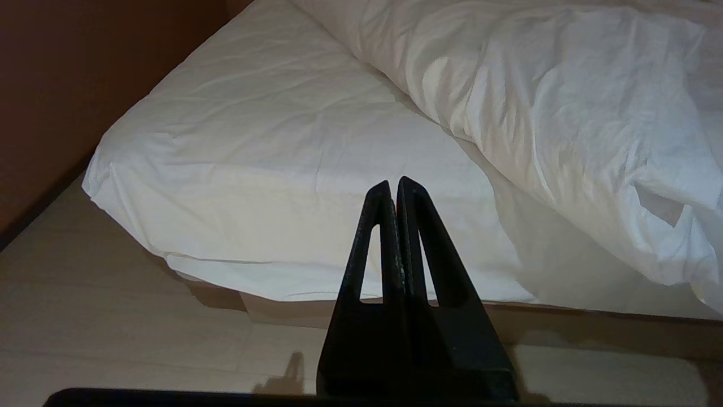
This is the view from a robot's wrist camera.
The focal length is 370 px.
<question>For the log: distance between the spot at pixel (126, 242) and the spot at pixel (546, 43) (m)? Leave out the unit.</question>
<answer>1.215</answer>
<question>What's the distance to the floor at (125, 328) from the camera position (m)? Leave out the unit.</question>
<answer>0.942</answer>
<question>Checking: how far is the spot at pixel (504, 300) from my camera right now (m)? Leave out the unit.</question>
<answer>0.653</answer>
<question>Depth-wise, how much farther is the spot at pixel (108, 247) than the spot at pixel (441, 91) (m)? Leave out the unit.</question>
<answer>0.566</answer>
<question>What distance separates the spot at pixel (546, 43) from the camera (m)? Leave out the unit.</question>
<answer>0.499</answer>
<question>How far away does the spot at pixel (107, 57) sit from the point where this was shot (m)? Leave out the unit.</question>
<answer>1.455</answer>
<question>What is the direct line distance between the spot at pixel (441, 91) and the floor at (125, 328) (m)? Leave out the unit.</question>
<answer>0.964</answer>
<question>What's the camera's distance to the spot at pixel (222, 128) (m)? Leave out the unit.</question>
<answer>0.595</answer>
